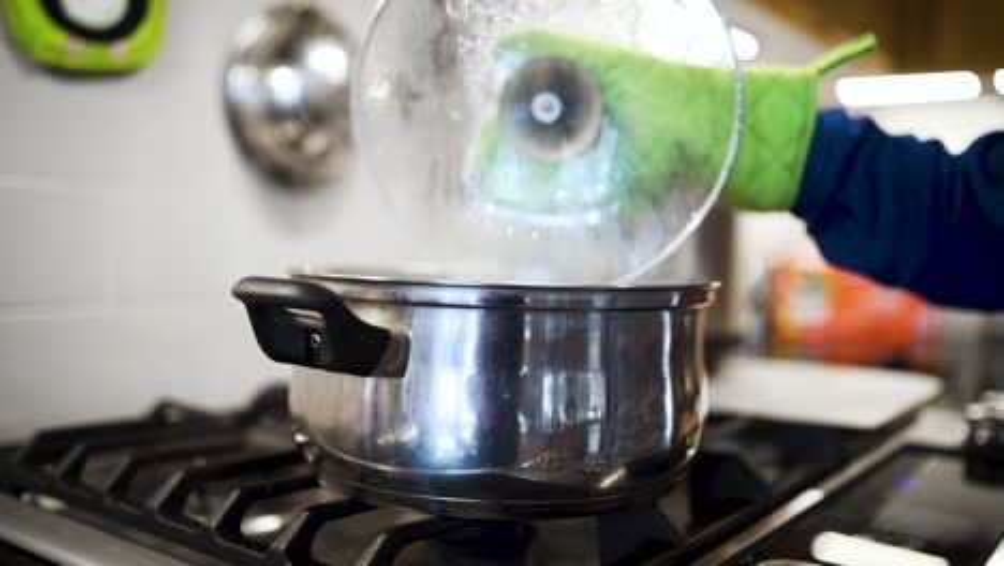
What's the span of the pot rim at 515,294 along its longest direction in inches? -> around 8.7 in
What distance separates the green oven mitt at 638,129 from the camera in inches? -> around 36.6 in
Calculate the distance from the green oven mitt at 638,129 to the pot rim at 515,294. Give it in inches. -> around 10.9 in
